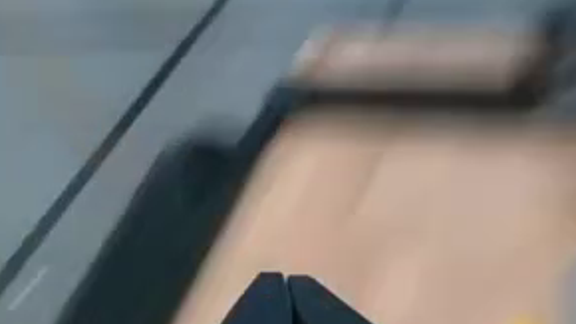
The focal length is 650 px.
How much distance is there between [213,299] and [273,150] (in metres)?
0.210

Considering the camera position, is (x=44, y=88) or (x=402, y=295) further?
(x=44, y=88)

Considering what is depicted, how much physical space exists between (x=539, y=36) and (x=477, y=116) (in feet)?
0.421

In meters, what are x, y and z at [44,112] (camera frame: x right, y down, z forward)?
(-1.034, -0.210, 2.656)

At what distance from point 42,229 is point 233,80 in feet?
3.109

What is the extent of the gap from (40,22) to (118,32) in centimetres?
58.2

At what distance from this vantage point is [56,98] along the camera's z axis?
2.729 metres

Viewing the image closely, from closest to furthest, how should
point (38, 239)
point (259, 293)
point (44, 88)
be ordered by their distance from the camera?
point (259, 293) → point (38, 239) → point (44, 88)

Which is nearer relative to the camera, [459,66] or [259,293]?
[259,293]

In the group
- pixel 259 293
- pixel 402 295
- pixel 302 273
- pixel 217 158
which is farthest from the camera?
pixel 217 158

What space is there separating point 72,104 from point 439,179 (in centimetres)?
230.9

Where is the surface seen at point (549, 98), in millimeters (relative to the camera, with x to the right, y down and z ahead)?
(261, -63, 676)

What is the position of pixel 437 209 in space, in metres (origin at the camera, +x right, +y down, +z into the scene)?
(0.136, 0.045, 0.605)

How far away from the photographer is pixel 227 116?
2377mm

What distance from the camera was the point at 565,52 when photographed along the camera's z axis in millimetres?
679

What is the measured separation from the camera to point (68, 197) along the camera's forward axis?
2.165m

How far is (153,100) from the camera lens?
2.554 m

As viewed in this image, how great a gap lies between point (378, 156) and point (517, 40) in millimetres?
241

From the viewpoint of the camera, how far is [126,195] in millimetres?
2113

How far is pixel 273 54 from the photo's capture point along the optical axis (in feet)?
8.697

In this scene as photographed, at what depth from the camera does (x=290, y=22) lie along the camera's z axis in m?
2.836

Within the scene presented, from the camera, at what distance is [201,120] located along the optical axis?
238.5cm

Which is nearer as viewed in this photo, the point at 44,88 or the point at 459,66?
the point at 459,66
